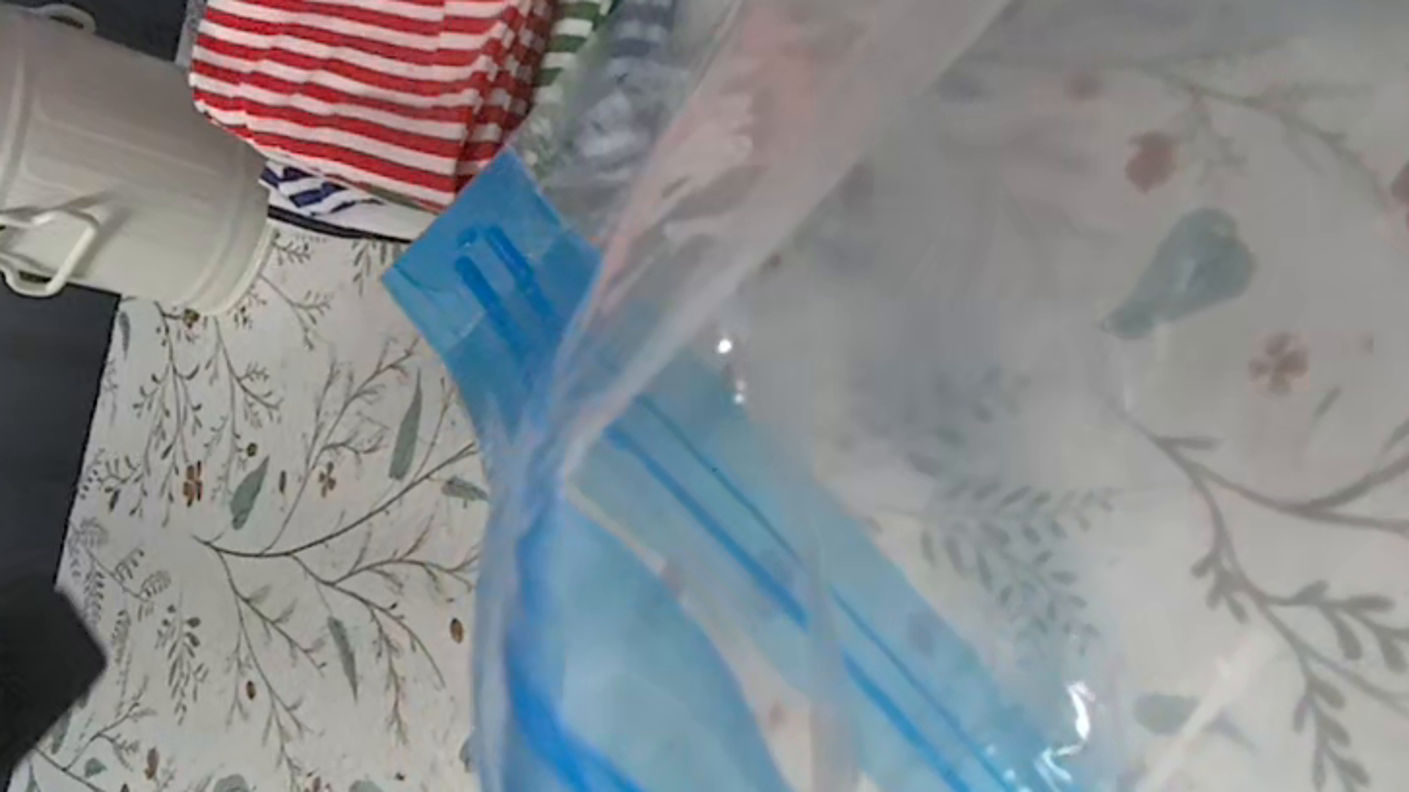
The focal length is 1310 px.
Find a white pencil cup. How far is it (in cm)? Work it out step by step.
Position in the image: (105, 185)
Opposite edges: (53, 294), (140, 55)
Size in pixels = sqrt((140 - 53)^2 + (294 - 55)^2) = 254 px
Real size: about 8.9 cm
Depth = focal length * real size / size in pixels = 1310 * 8.9 / 254 = 45.9 cm
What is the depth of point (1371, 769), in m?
0.216
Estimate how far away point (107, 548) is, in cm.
58.3
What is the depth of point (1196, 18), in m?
0.262
